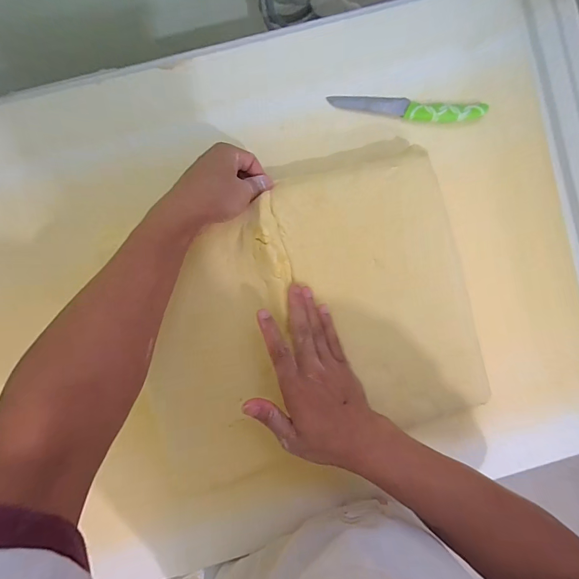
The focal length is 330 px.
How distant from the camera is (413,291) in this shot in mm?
360

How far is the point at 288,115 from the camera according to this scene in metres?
0.409

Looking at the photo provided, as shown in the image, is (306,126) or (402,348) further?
(306,126)

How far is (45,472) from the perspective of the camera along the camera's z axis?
20.3cm

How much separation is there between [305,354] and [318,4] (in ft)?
1.890

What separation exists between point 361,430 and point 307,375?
7.1 centimetres

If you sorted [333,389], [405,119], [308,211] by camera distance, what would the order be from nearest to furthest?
1. [333,389]
2. [308,211]
3. [405,119]

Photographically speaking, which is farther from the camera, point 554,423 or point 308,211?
point 554,423

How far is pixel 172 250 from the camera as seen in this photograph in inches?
10.92

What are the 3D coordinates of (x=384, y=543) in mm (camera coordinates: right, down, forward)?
(73, 195, 253)

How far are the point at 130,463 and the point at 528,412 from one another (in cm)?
47.9

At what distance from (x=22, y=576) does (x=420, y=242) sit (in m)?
0.393

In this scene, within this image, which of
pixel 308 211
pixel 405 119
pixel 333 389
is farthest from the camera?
pixel 405 119

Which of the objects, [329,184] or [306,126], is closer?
[329,184]

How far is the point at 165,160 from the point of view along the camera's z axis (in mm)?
404

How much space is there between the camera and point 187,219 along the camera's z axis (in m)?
0.285

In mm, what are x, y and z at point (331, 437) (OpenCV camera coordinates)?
(38, 132, 294)

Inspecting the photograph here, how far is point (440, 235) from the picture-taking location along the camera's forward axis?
0.370 metres

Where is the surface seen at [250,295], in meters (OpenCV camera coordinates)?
(-0.041, 0.007, 0.344)

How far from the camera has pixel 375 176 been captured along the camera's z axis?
13.77 inches

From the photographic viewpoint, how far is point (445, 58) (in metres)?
0.409

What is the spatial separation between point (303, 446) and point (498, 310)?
0.315 metres

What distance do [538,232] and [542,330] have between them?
0.418 ft
